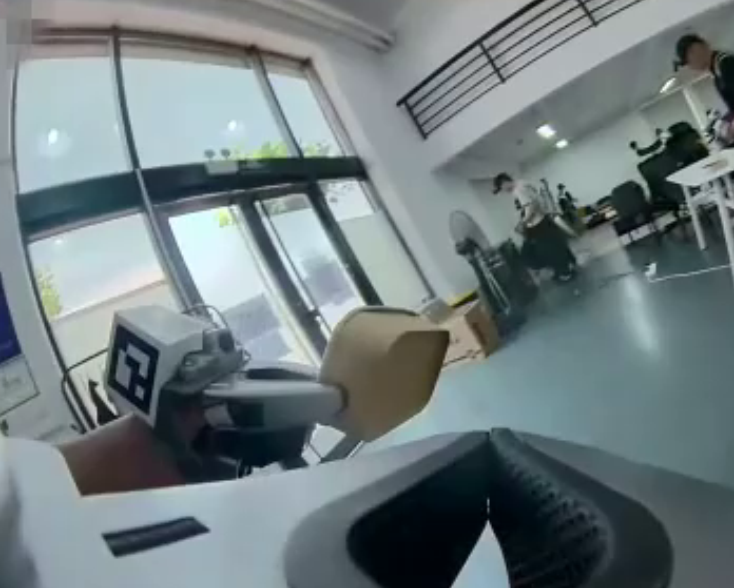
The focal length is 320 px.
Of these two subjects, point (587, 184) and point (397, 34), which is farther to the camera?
point (587, 184)

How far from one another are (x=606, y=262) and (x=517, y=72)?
9.238ft

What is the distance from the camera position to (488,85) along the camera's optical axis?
379.4cm

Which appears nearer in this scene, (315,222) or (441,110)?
(315,222)

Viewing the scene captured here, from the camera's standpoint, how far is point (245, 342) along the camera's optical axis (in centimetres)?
248.9

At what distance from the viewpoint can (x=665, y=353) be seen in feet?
3.780

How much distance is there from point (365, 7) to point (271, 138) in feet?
11.484

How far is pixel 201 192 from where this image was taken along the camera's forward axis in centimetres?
261.5

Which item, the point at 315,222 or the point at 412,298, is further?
the point at 412,298

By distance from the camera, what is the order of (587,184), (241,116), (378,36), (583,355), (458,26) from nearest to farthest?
(583,355) < (241,116) < (458,26) < (378,36) < (587,184)

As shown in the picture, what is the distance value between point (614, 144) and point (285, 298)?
8.006 meters

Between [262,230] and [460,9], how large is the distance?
4212 mm

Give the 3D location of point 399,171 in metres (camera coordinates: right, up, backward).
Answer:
(0.366, 1.613, -4.110)

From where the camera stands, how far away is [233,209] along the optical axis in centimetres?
279.7

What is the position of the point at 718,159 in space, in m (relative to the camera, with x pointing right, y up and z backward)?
(2.061, 0.859, -1.051)

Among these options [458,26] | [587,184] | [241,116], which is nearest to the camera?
[241,116]

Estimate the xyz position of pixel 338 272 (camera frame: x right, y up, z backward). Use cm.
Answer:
(-28.3, 20.5, -328.9)

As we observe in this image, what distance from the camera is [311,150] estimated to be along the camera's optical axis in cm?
377.7

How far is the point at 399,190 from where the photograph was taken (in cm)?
396.8

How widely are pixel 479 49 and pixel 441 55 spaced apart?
62.1 centimetres

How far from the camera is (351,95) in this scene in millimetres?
3989

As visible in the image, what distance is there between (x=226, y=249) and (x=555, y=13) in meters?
4.768

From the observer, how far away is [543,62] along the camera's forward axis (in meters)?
3.056
